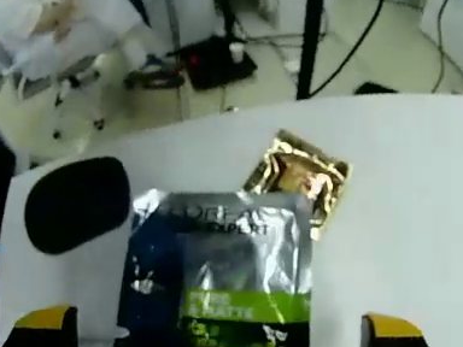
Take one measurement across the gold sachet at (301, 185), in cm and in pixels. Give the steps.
Actual size ≈ 6.0 cm
Opposite edges: (259, 163), (335, 203)
Size in the image = √((335 - 259)² + (203 - 163)²) = 86 px
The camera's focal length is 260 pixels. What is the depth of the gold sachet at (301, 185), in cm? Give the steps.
Distance from the camera = focal length × actual size / size in the image = 260 × 6.0 / 86 = 18.1 cm
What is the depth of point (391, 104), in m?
0.20
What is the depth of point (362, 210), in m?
0.16
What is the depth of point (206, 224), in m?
0.16
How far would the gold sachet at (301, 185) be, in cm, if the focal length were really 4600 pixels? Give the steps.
Distance from the camera = focal length × actual size / size in the image = 4600 × 6.0 / 86 = 320.9 cm
